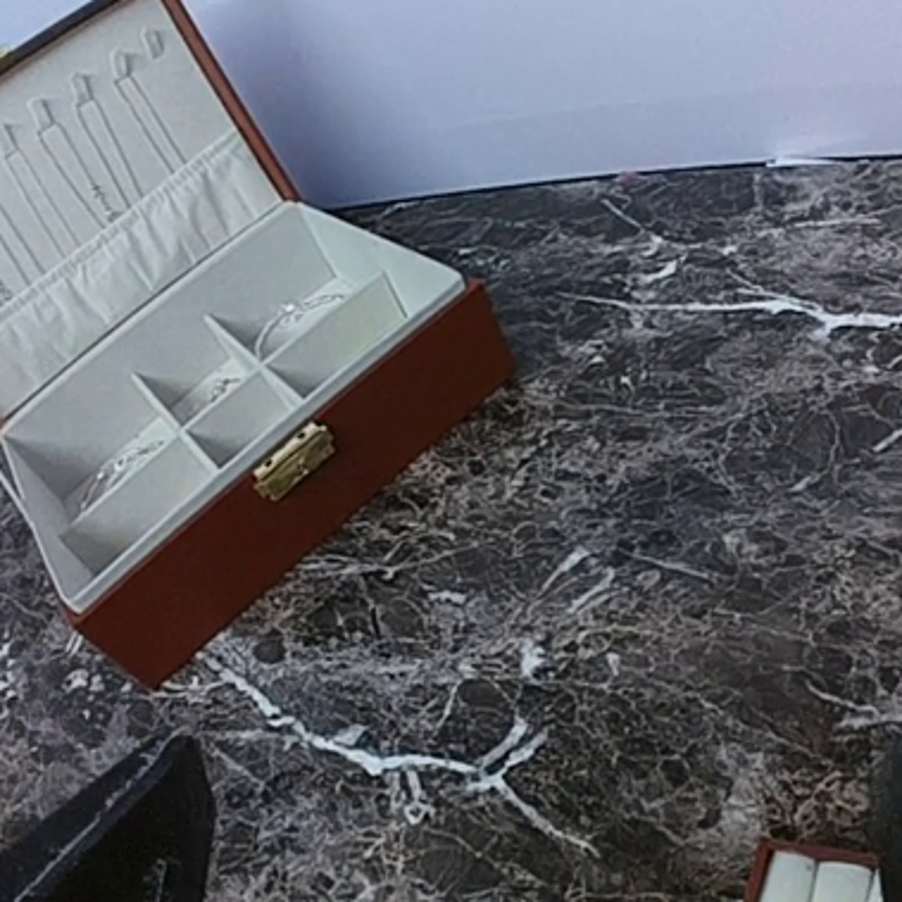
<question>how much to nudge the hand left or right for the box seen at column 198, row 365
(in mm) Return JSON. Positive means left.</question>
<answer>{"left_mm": 204}</answer>
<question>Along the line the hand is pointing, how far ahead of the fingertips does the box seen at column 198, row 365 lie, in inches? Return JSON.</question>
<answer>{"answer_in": 13.8}</answer>
